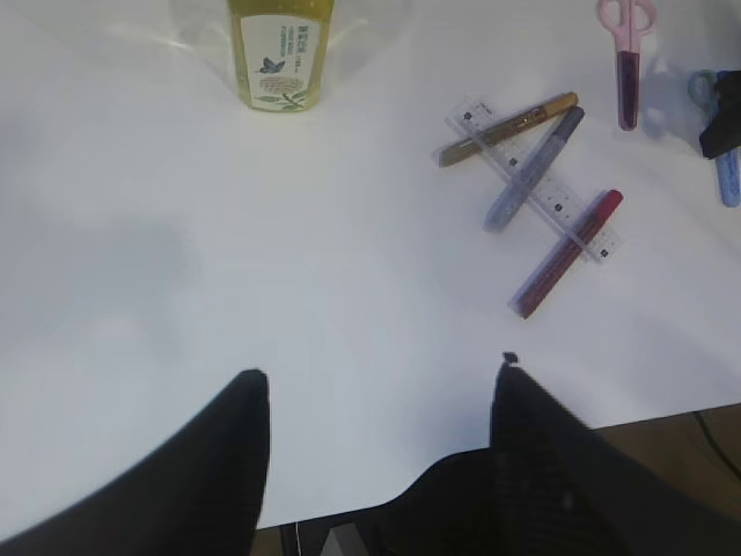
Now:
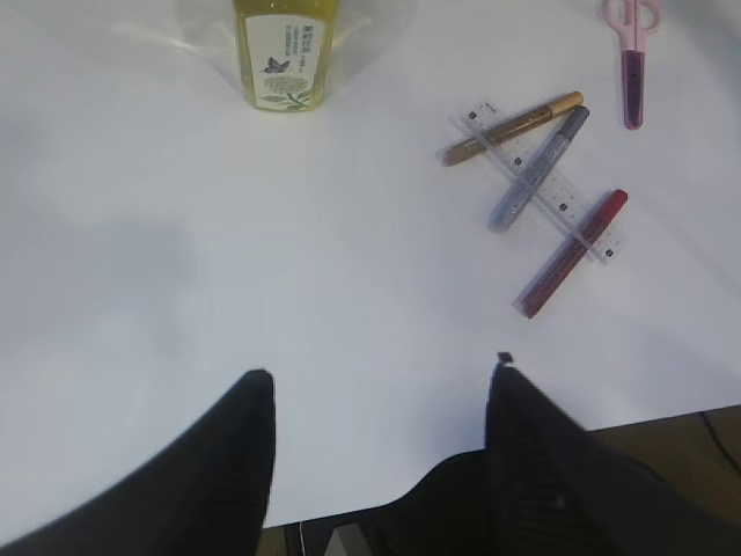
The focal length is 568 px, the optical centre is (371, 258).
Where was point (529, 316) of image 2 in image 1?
[525, 317]
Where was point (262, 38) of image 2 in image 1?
[257, 39]
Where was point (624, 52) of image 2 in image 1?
[619, 53]
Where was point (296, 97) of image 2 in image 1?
[292, 97]
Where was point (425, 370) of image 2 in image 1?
[421, 370]
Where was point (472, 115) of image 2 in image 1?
[468, 115]
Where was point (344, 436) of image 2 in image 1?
[340, 436]
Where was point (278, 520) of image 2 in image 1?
[273, 521]
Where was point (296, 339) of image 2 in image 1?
[292, 340]
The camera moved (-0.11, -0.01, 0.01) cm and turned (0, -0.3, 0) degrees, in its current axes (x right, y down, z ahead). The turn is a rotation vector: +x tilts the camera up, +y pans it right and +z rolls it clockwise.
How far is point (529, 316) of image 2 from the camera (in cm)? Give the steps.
Same point in image 1: (525, 317)
Lens distortion: small
Without the rotation = (525, 317) rotated by (0, 0.3, 0) degrees = (528, 317)
Shift in x = 528 − 529 = -1 px, too small to triangulate
Depth by eye ≈ 43.0 cm
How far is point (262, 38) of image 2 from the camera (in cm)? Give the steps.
Same point in image 1: (257, 39)
Lens distortion: small
Without the rotation = (257, 39) rotated by (0, 0.3, 0) degrees = (260, 39)
Shift in x = 260 − 262 = -2 px, too small to triangulate
Depth by eye ≈ 32.2 cm
